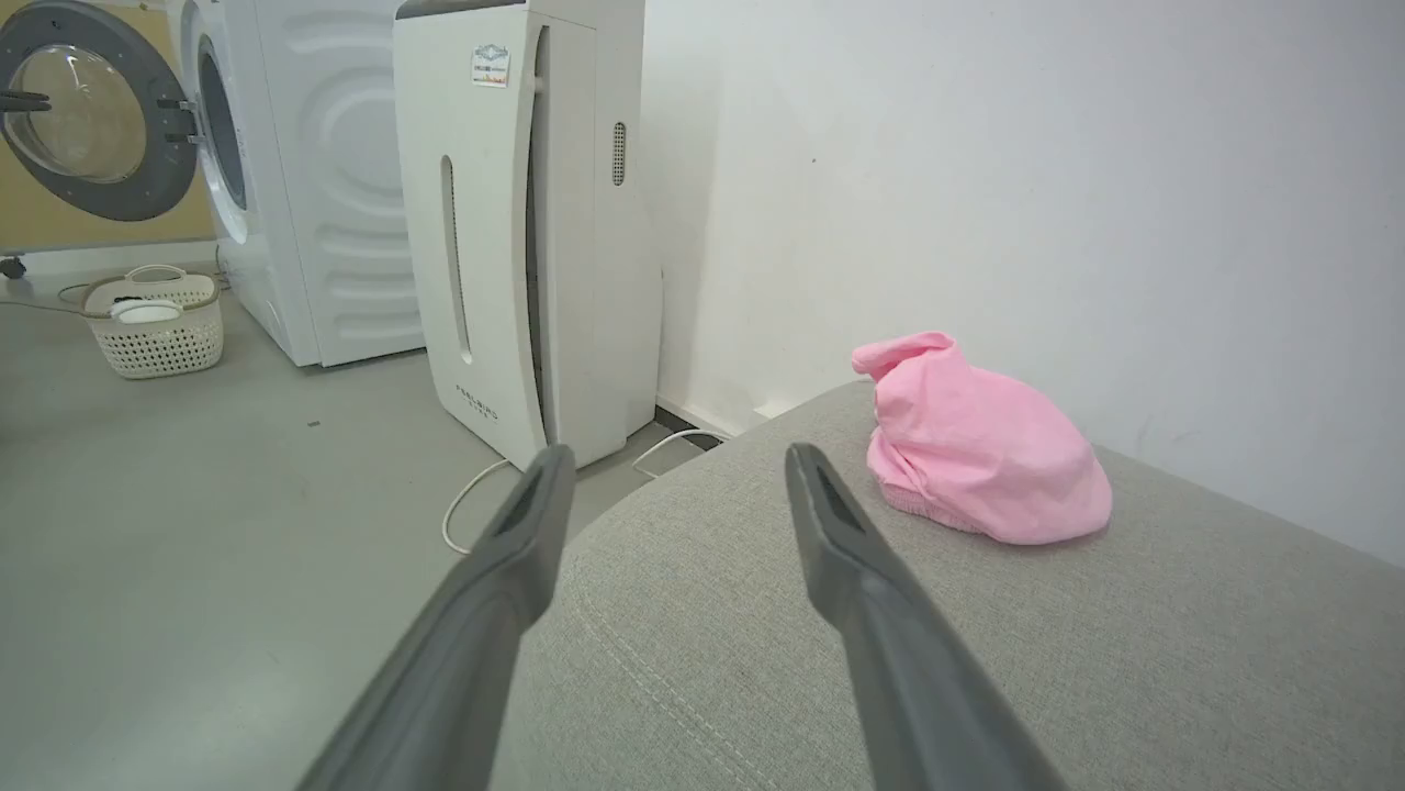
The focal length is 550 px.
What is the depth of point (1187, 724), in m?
0.246
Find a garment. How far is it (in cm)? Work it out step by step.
Location: (976, 448)
Opposite edges: (874, 392), (1098, 531)
Apparent size = √((1098 - 874)² + (531 - 392)²) = 264 px
True size ≈ 17.1 cm
Distance from the camera = focal length · true size / apparent size = 550 · 17.1 / 264 = 35.6 cm
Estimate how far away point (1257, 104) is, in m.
0.494
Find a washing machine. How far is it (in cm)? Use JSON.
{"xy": [296, 175], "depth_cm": 112.7}
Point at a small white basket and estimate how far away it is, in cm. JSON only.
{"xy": [160, 316], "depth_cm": 116.6}
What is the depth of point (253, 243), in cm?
123.7
